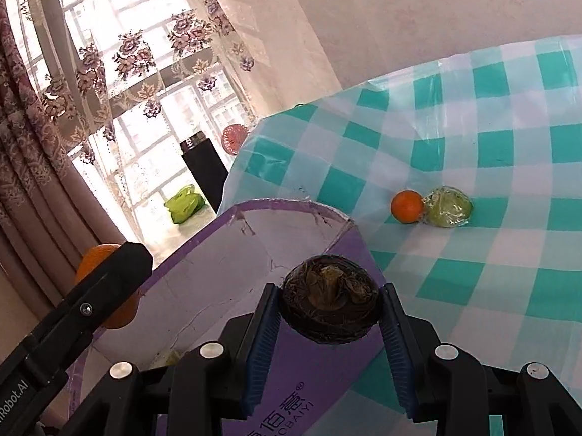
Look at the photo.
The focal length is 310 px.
Out of the dark brown fruit at pixel 331,305 and the wrapped green fruit at pixel 449,206, the wider one in real life is the wrapped green fruit.
The dark brown fruit at pixel 331,305 is offset from the wrapped green fruit at pixel 449,206, in the camera's directions, by 14.5 cm to the left, 4.5 cm down and 24.7 cm back.
